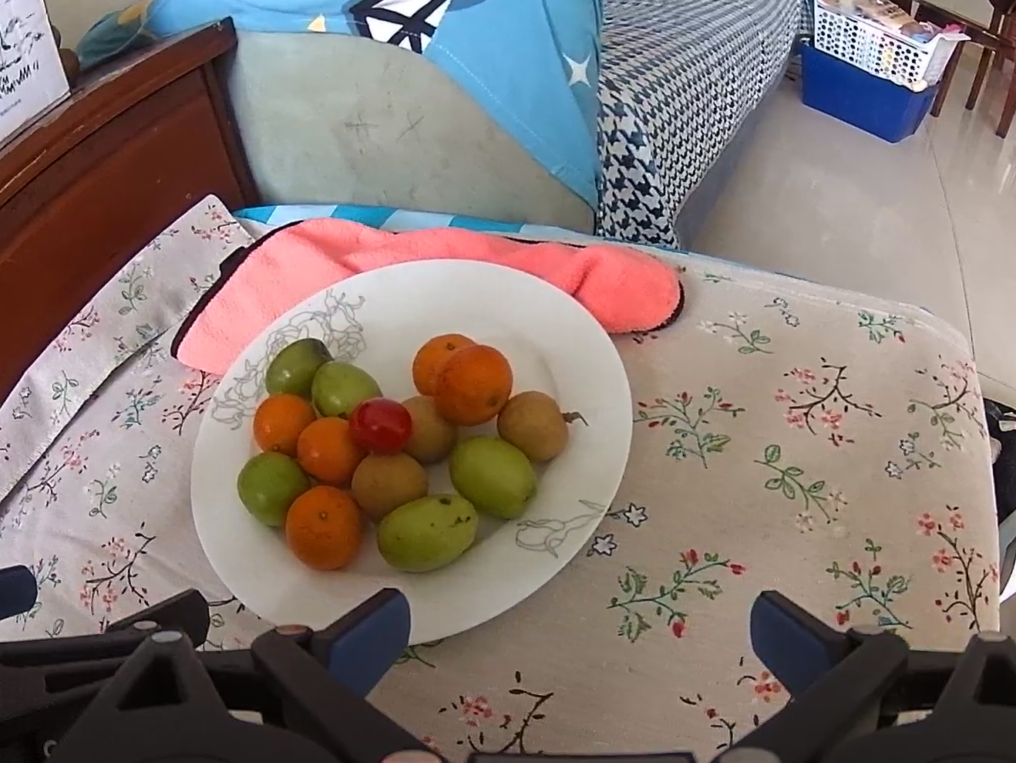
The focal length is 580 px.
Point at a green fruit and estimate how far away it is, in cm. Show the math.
Location: (428, 534)
Edge pixels: (414, 500), (443, 567)
Size in pixels = √((443 − 414)² + (567 − 500)²) = 73 px
Actual size ≈ 2.6 cm
Depth = focal length × actual size ÷ size in pixels = 580 × 2.6 ÷ 73 = 20.7 cm
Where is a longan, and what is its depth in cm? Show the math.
Location: (532, 426)
Edge pixels: (508, 403), (565, 447)
Size in pixels = √((565 − 508)² + (447 − 403)²) = 72 px
Actual size ≈ 2.8 cm
Depth = focal length × actual size ÷ size in pixels = 580 × 2.8 ÷ 72 = 22.6 cm
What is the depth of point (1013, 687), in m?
0.065
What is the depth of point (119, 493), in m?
0.235
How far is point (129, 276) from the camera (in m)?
0.307
